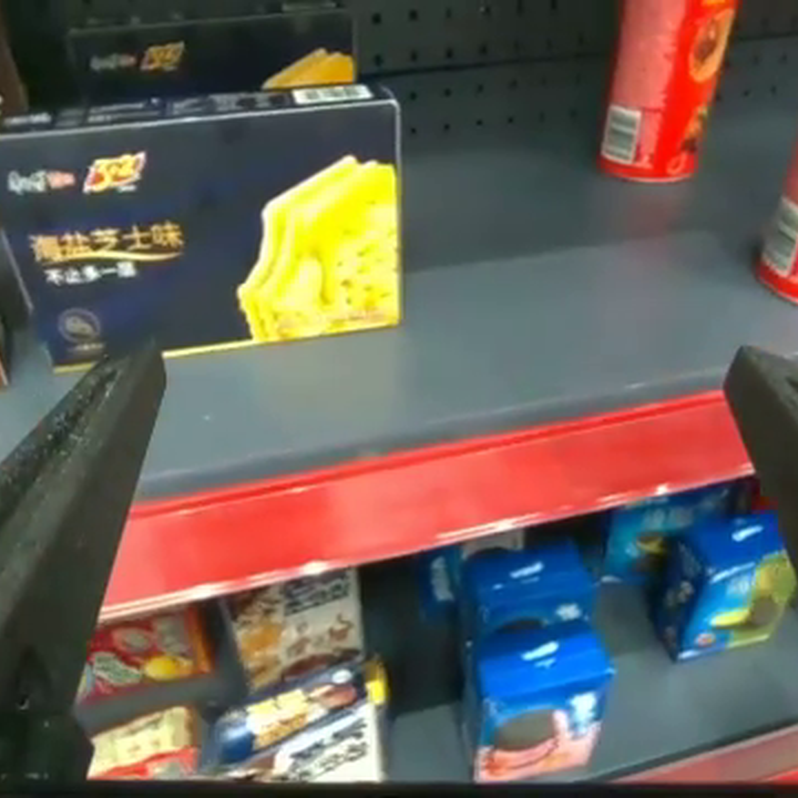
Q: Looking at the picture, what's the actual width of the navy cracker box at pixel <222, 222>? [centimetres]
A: ~10.6cm.
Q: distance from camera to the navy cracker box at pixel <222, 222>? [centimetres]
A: ~30.0cm.
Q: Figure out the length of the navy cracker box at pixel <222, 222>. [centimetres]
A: ~15.9cm.
